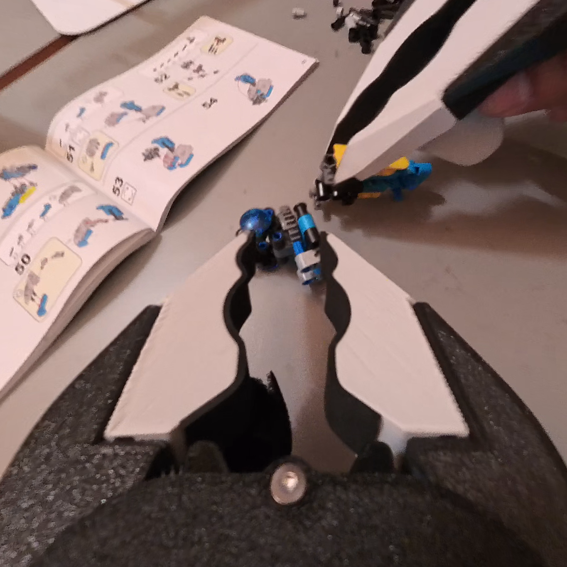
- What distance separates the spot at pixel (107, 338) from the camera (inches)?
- Maybe 7.8 inches.
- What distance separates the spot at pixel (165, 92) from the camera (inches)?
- Maybe 10.1 inches.
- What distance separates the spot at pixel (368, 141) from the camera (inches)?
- Maybe 5.7 inches.
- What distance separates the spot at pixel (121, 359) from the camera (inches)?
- Maybe 3.1 inches.
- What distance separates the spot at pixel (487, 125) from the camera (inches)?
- Maybe 5.6 inches.
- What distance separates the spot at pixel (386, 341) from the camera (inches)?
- Maybe 3.2 inches.
